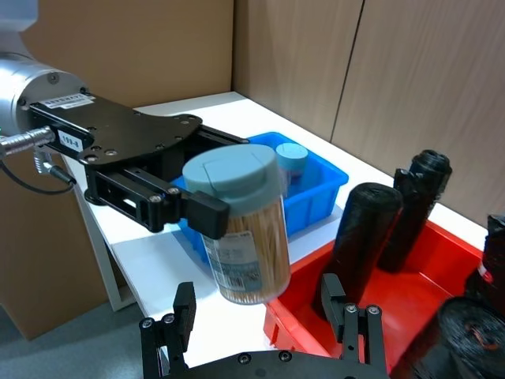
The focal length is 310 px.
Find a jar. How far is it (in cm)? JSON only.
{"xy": [239, 174], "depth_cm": 14.2}
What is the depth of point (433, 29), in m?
0.47
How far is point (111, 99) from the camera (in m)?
0.73
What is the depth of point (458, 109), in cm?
47.8
